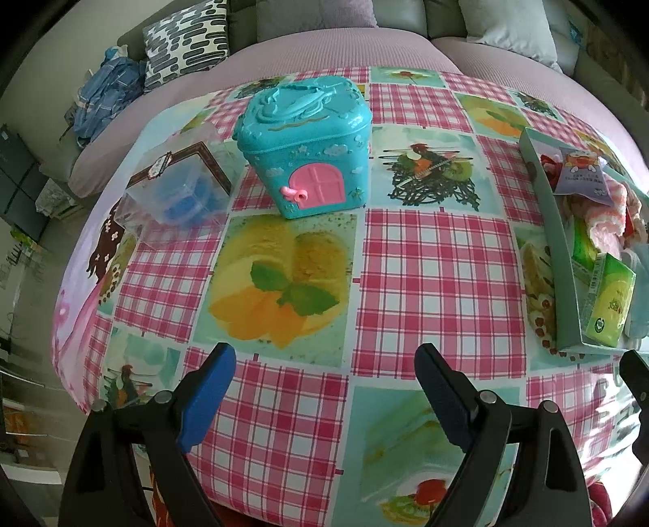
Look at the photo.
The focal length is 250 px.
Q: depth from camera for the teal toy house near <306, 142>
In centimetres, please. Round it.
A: 12 centimetres
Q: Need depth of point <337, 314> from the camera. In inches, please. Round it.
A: 6 inches
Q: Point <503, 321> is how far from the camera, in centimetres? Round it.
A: 14 centimetres
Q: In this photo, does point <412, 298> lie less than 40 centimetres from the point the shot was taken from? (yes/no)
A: yes
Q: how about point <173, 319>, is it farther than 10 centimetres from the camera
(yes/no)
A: yes
